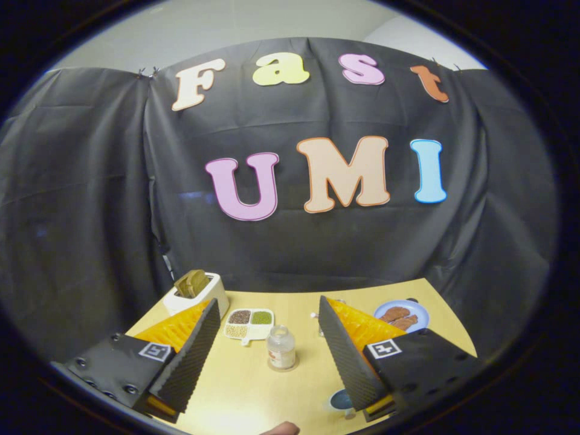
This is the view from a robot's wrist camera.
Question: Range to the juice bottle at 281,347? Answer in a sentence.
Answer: The camera sees the juice bottle at 281,347 at a depth of 31.5cm.

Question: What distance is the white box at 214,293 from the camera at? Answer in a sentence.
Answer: The range from the camera to the white box at 214,293 is 51.9cm.

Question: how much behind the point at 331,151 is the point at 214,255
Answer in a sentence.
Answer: Along the optical axis, the point at 214,255 is offset behind the point at 331,151 by 13.9cm.

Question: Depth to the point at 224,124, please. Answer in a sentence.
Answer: The camera is separated from the point at 224,124 by 67.1cm.

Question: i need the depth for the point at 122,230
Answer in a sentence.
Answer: The point at 122,230 is at a depth of 60.4cm.

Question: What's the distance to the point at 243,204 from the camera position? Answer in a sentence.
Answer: Measured from the camera, the point at 243,204 is 74.8cm away.

